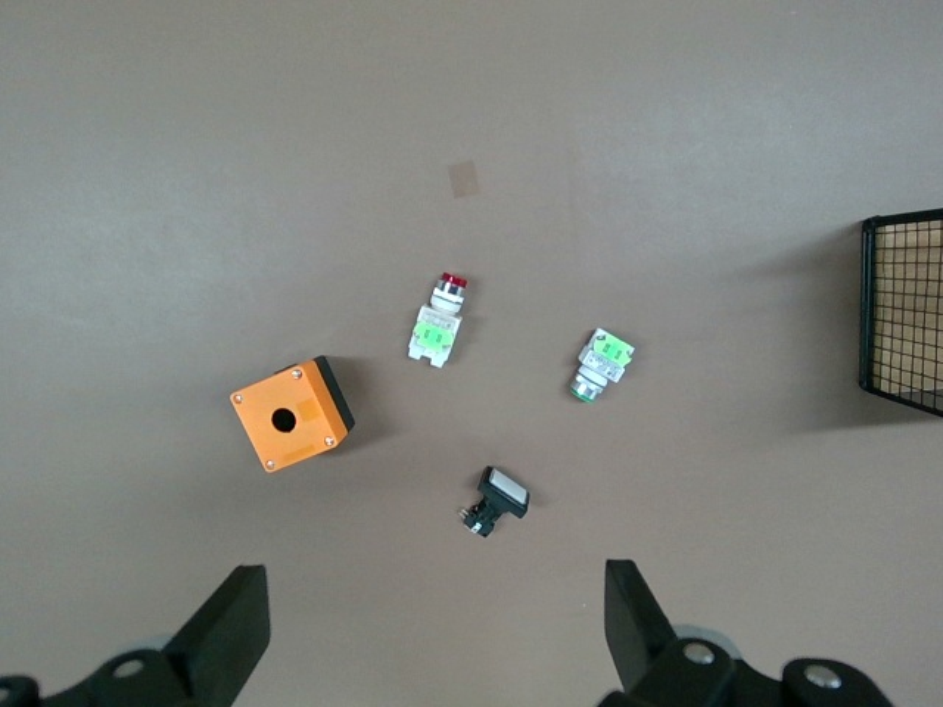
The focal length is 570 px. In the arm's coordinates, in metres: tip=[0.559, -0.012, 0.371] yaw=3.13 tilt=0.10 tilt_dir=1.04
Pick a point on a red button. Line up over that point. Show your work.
Red button: at (436, 330)
Spot straight below the gripper: (485, 355)
Offset right in the picture ≈ -0.041 m
Offset up in the picture ≈ 0.028 m
Picture right, in the arm's axes = (cos(yaw), sin(yaw)) = (cos(3.13), sin(3.13)) = (-1.000, 0.012)
Picture up, in the arm's axes = (-sin(yaw), cos(yaw)) = (-0.012, -1.000)
Move = offset right × picture right + offset up × picture up = -0.041 × (-1.000, 0.012) + 0.028 × (-0.012, -1.000) = (0.041, -0.028) m
New position = tip + move = (0.559, -0.012) + (0.041, -0.028) = (0.600, -0.040) m
Distance to move = √(0.041² + (-0.028)²) = 0.050 m
Lined up before the move (within 0.02 m)? 0.050 ≥ 0.02, so no
